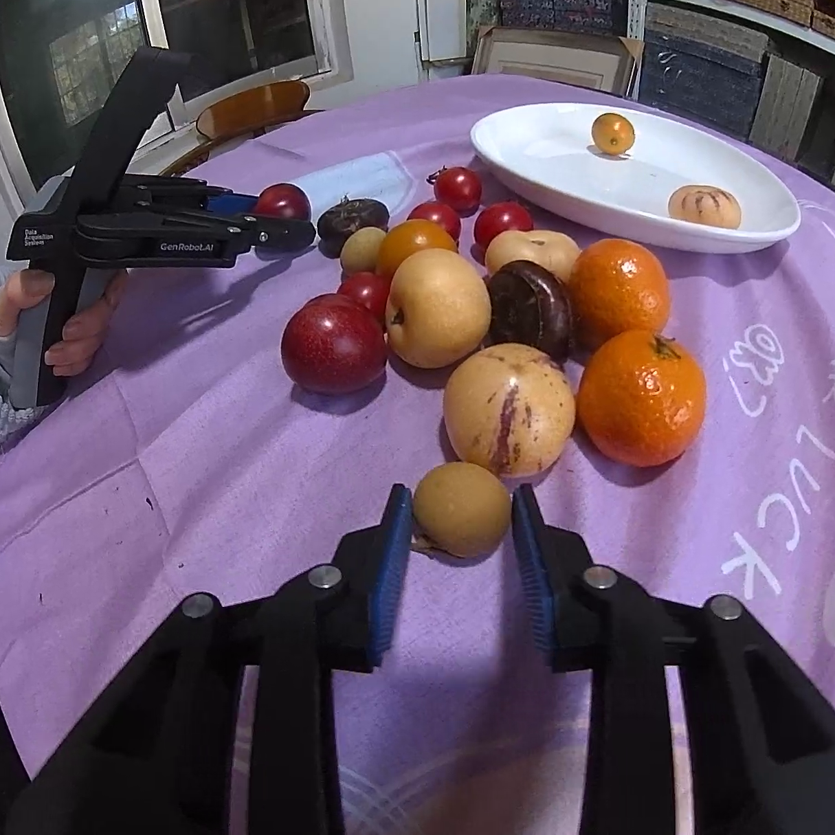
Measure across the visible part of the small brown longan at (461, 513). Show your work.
Actual size ≈ 2.9 cm
Opposite edges: (459, 558), (464, 462)
Size in pixels = √((464 - 459)² + (558 - 462)²) = 96 px
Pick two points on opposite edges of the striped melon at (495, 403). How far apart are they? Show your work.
Actual size ≈ 4.3 cm
Opposite edges: (448, 382), (570, 436)
Size in pixels = √((570 - 448)² + (436 - 382)²) = 133 px
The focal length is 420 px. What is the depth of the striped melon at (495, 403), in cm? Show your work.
Distance from the camera = focal length · actual size / size in pixels = 420 · 4.3 / 133 = 13.6 cm
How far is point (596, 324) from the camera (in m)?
0.153
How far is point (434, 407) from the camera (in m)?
0.165
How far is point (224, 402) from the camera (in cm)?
17.2
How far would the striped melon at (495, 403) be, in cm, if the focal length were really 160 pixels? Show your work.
Distance from the camera = focal length · actual size / size in pixels = 160 · 4.3 / 133 = 5.2 cm
